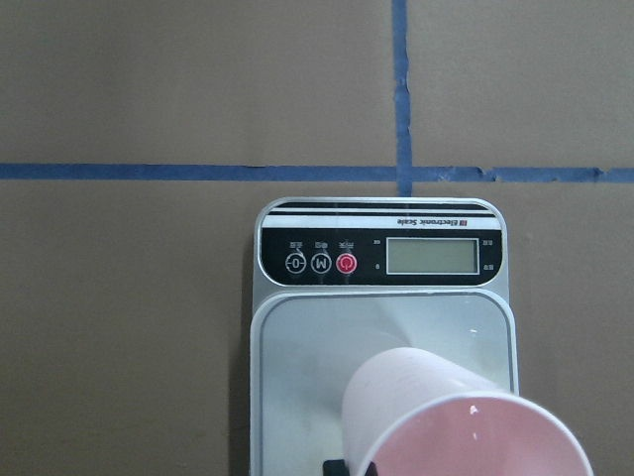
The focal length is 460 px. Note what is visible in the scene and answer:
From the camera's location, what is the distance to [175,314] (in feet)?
0.91

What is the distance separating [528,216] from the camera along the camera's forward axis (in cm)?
29.4

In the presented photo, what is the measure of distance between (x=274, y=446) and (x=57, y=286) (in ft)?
0.52

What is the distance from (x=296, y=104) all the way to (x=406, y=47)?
82 millimetres

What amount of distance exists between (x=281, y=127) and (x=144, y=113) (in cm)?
8.6

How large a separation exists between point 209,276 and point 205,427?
89 millimetres

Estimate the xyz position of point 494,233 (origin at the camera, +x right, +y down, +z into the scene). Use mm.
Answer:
(105, -4, 273)

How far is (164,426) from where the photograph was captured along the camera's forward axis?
0.27 metres

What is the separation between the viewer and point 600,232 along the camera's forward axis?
0.29 meters

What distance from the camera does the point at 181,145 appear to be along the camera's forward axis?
0.944 ft

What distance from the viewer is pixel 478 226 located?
0.895ft

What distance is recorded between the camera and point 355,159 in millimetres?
292

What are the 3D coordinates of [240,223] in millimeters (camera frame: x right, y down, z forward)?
(-47, -11, 283)

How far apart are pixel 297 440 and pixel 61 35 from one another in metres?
0.29

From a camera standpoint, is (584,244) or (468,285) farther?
(584,244)

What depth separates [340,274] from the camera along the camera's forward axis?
0.27 meters

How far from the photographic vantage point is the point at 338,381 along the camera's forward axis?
0.26 m

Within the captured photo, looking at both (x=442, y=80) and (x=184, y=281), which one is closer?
(x=184, y=281)

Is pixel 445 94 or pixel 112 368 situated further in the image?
pixel 445 94

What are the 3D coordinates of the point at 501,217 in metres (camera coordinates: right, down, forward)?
(0.110, -0.014, 0.274)

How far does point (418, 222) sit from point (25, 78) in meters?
0.26
